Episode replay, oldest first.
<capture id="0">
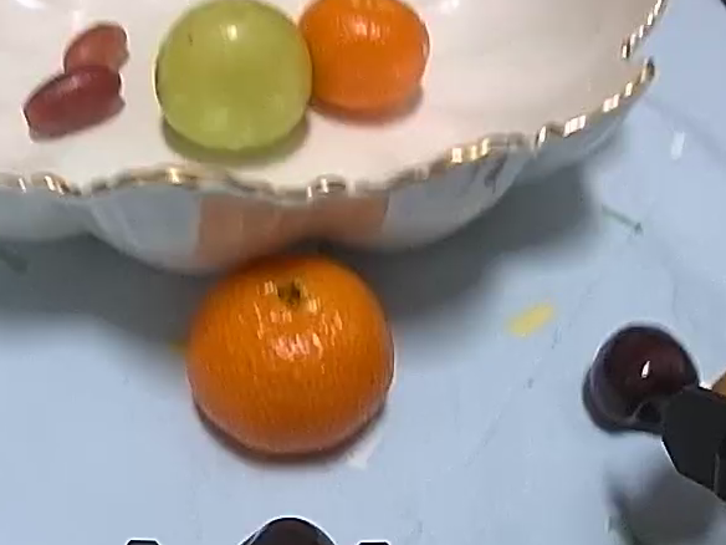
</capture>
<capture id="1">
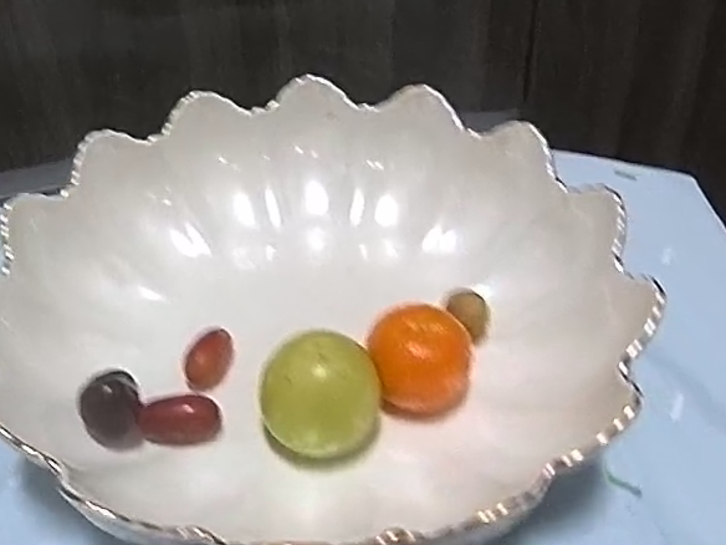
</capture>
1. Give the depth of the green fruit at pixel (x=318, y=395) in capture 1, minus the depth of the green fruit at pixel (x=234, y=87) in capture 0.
3.0 inches
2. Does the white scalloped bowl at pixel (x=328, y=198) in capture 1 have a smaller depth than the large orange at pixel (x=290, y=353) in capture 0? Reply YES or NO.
NO
